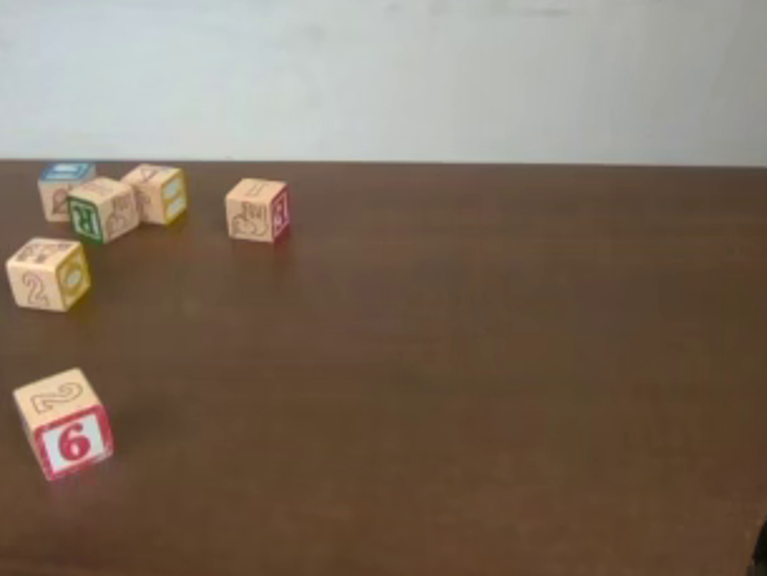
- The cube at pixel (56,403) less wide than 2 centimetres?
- Nope.
